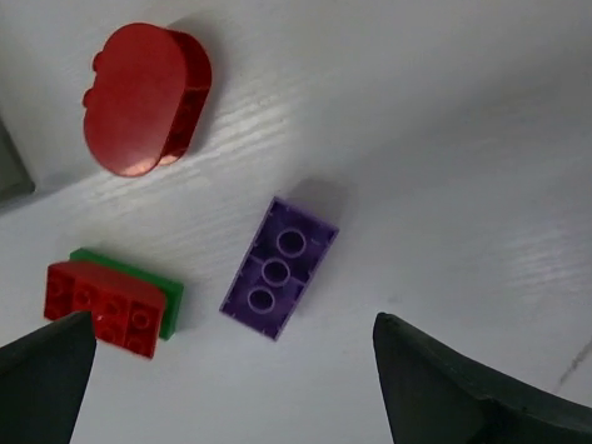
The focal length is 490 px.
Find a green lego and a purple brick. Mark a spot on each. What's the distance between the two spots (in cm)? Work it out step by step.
Green lego: pixel (172, 288), depth ≈ 25.6 cm
Purple brick: pixel (292, 242), depth ≈ 21.6 cm
Gap across the image ≈ 6.3 cm
Depth gap = 25.6 - 21.6 = 4.0 cm
Straight-line distance = √(gap across the image² + depth gap²) = √(6.3² + 4.0²) = 7.5 cm
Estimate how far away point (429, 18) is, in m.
0.19
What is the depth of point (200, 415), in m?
0.29
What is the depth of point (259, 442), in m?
0.28
